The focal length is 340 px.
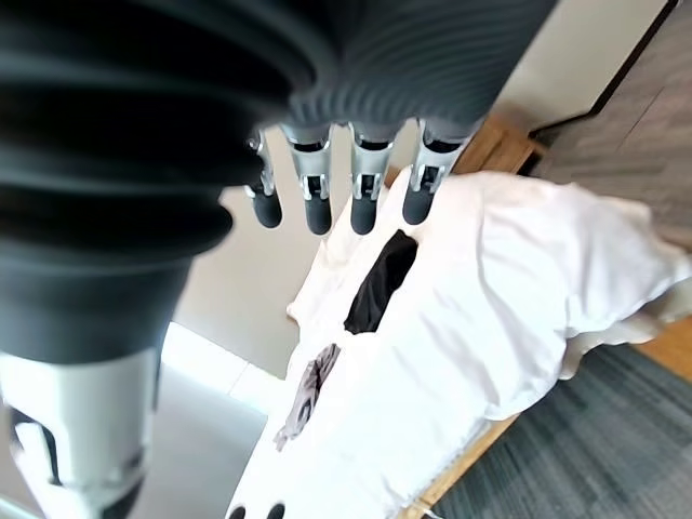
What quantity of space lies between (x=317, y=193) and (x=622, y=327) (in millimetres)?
530

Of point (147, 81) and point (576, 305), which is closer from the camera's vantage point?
point (147, 81)

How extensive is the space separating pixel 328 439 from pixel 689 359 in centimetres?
59.9

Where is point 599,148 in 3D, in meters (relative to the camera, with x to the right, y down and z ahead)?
(1.029, -0.486, 1.302)

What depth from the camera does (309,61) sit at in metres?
0.063

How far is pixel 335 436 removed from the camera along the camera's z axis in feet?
2.175

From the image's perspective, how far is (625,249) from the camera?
0.429 m

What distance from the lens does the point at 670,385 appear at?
60.6cm

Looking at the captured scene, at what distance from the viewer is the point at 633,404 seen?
65.1cm

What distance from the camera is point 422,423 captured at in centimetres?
60.5

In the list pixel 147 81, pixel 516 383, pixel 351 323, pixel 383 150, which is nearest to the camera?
pixel 147 81

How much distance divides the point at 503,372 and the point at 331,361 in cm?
42.0

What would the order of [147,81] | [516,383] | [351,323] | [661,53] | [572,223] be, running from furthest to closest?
[661,53] > [351,323] > [516,383] > [572,223] > [147,81]

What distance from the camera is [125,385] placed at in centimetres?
6.8

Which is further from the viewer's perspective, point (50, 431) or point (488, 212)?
point (488, 212)

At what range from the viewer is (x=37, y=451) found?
0.067 meters

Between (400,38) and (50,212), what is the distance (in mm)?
67

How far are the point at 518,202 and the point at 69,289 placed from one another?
540 mm

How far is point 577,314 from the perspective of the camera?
18.37 inches

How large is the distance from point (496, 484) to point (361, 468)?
406 mm

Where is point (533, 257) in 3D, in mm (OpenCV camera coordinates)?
(281, -25, 473)

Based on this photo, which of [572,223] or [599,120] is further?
[599,120]

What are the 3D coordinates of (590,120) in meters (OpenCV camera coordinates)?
(1.131, -0.673, 1.478)
